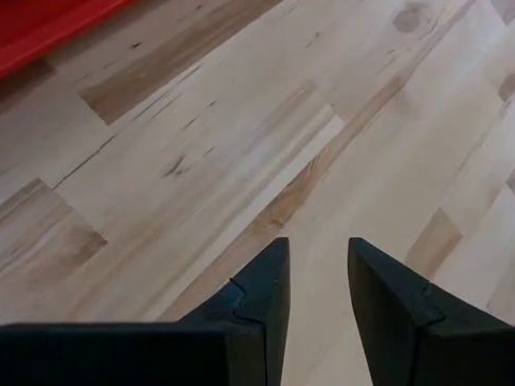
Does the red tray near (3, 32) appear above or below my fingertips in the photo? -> above
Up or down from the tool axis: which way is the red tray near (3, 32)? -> up
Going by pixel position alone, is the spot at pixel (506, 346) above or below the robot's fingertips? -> below
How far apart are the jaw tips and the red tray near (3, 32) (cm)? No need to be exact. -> 18
